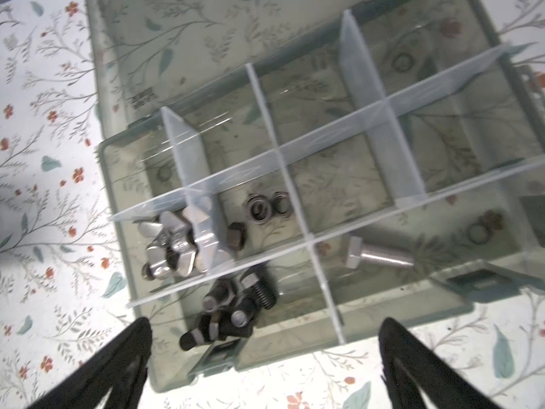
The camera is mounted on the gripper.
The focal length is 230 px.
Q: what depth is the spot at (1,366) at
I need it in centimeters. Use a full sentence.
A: The spot at (1,366) lies at roughly 26 centimeters from the camera.
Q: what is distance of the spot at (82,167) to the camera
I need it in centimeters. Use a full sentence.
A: Seen from the camera, the spot at (82,167) lies at a depth of 26 centimeters.
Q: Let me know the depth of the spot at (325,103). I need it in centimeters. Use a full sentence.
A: Along the camera's viewing axis, the spot at (325,103) is 21 centimeters out.
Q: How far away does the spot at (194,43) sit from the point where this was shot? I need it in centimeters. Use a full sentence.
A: Seen from the camera, the spot at (194,43) lies at a depth of 23 centimeters.
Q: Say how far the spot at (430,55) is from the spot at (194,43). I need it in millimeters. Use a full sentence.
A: Going straight from the spot at (430,55) to the spot at (194,43) covers 220 millimeters.
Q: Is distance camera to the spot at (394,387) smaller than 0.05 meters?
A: No.
